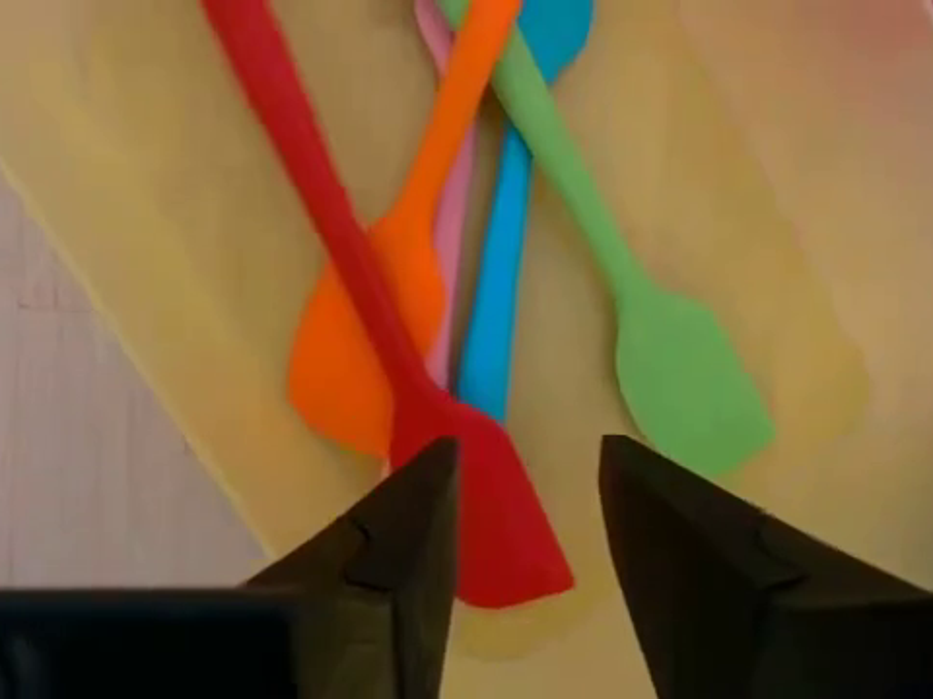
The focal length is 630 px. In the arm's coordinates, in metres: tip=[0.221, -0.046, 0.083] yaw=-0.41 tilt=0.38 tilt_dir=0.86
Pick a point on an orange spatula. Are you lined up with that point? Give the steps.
Orange spatula: pixel (397, 263)
Where the gripper would land: (479, 421)
Offset right in the picture ≈ -0.022 m
Offset up in the picture ≈ 0.044 m
Picture right, in the arm's axes = (cos(yaw), sin(yaw)) = (cos(-0.41), sin(-0.41)) = (0.917, -0.399)
Picture up, in the arm's axes = (-sin(yaw), cos(yaw)) = (0.399, 0.917)
Move = offset right * picture right + offset up * picture up = -0.022 * (0.917, -0.399) + 0.044 * (0.399, 0.917) = (-0.003, 0.049) m
Target = tip + move = (0.221, -0.046) + (-0.003, 0.049) = (0.218, 0.003) m
Length of the move = sqrt((-0.003)^2 + 0.049^2) = 0.049 m
Lined up (within 0.02 m)? 0.049 >= 0.02, so no
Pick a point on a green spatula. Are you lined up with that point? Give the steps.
Green spatula: pixel (632, 288)
Where the gripper would land: (479, 421)
Offset right in the picture ≈ 0.050 m
Offset up in the picture ≈ 0.039 m
Picture right, in the arm's axes = (cos(yaw), sin(yaw)) = (cos(-0.41), sin(-0.41)) = (0.917, -0.399)
Picture up, in the arm's axes = (-sin(yaw), cos(yaw)) = (0.399, 0.917)
Move = offset right * picture right + offset up * picture up = 0.050 * (0.917, -0.399) + 0.039 * (0.399, 0.917) = (0.061, 0.016) m
Target = tip + move = (0.221, -0.046) + (0.061, 0.016) = (0.282, -0.030) m
Length of the move = sqrt(0.061^2 + 0.016^2) = 0.063 m
Lined up (within 0.02 m)? 0.063 >= 0.02, so no
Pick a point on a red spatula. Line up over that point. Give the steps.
Red spatula: pixel (352, 257)
Where the gripper would land: (479, 421)
Offset right in the picture ≈ -0.035 m
Offset up in the picture ≈ 0.045 m
Picture right, in the arm's axes = (cos(yaw), sin(yaw)) = (cos(-0.41), sin(-0.41)) = (0.917, -0.399)
Picture up, in the arm's axes = (-sin(yaw), cos(yaw)) = (0.399, 0.917)
Move = offset right * picture right + offset up * picture up = -0.035 * (0.917, -0.399) + 0.045 * (0.399, 0.917) = (-0.014, 0.055) m
Target = tip + move = (0.221, -0.046) + (-0.014, 0.055) = (0.207, 0.009) m
Length of the move = sqrt((-0.014)^2 + 0.055^2) = 0.057 m
Lined up to begin with (within 0.02 m)? 0.057 >= 0.02, so no
